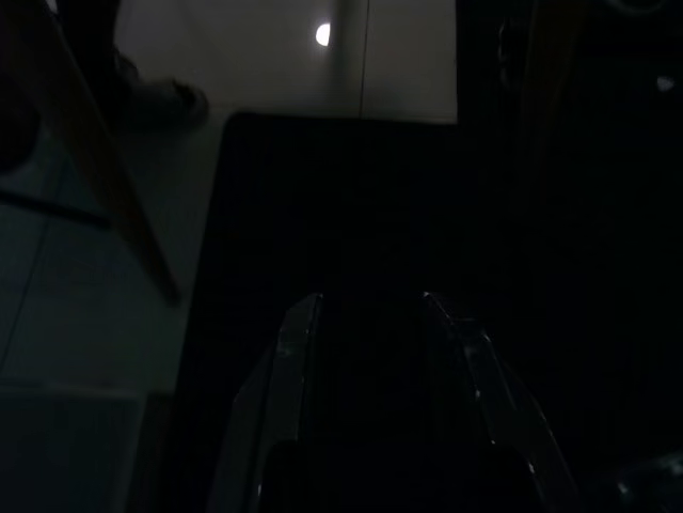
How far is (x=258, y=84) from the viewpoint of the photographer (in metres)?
0.94

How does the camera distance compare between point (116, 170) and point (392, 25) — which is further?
point (392, 25)

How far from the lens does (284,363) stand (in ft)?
0.27

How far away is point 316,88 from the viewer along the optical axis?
936 mm

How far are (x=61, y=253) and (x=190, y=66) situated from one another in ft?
1.61

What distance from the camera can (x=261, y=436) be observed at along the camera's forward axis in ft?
0.22

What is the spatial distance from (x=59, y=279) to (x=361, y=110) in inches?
27.12

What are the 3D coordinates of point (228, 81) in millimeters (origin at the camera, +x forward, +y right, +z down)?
(950, -252, -393)

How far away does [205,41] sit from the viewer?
0.99 meters

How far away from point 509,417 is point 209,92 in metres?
1.01

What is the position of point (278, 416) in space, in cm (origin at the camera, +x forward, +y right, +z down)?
(7.1, -1.1, 2.6)

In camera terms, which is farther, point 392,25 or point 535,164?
point 392,25

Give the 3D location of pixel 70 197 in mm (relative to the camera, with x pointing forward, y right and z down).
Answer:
(869, -553, -126)

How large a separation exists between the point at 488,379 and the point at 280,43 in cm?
105.4

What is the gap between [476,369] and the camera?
0.256 feet

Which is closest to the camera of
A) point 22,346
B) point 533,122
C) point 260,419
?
point 260,419

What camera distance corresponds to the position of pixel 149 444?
0.66m

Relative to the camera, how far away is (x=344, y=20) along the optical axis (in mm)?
995

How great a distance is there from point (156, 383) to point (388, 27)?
0.90 meters

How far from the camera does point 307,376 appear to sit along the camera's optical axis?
7.9 cm

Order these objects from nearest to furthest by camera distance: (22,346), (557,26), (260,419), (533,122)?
(260,419) < (557,26) < (533,122) < (22,346)
